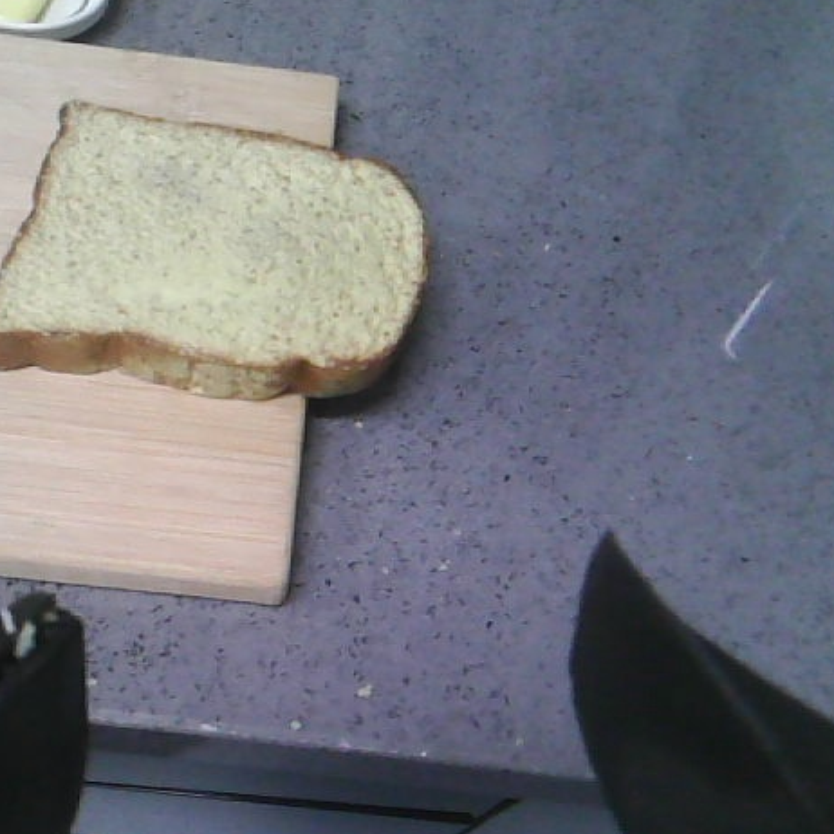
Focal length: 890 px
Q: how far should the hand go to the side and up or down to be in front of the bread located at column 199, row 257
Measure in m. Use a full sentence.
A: Centering the claw on the bread located at column 199, row 257 means moving it 0.041 meters to the left and 0.012 meters up.
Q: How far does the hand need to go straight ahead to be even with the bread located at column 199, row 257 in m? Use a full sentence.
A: The fingertips would draw even with the bread located at column 199, row 257 after a forward move of 0.204 meters.
